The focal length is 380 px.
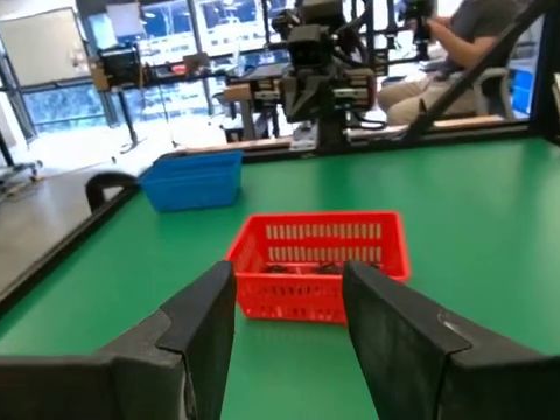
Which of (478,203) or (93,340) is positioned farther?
(478,203)

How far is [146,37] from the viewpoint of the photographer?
140.27 inches

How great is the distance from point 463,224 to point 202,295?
0.43 meters

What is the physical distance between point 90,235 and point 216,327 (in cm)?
53.7

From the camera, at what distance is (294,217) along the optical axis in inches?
15.71

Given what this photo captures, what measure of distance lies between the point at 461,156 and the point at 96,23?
158.04 inches

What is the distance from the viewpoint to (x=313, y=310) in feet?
1.06

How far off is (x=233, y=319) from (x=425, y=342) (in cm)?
5.0

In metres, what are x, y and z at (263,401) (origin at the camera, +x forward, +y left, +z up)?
(0.263, 0.012, -0.135)

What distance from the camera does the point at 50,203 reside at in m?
3.00

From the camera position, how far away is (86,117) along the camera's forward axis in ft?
13.27

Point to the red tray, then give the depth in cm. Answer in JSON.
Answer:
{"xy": [317, 263], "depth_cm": 40.6}

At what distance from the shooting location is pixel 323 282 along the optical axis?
0.989 feet

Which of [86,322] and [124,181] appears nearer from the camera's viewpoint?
[86,322]

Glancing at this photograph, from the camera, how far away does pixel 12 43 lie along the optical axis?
144.52 inches

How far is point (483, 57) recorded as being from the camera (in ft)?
2.22

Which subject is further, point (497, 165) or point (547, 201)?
point (497, 165)

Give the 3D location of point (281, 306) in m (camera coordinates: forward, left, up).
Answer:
(0.325, -0.001, -0.083)
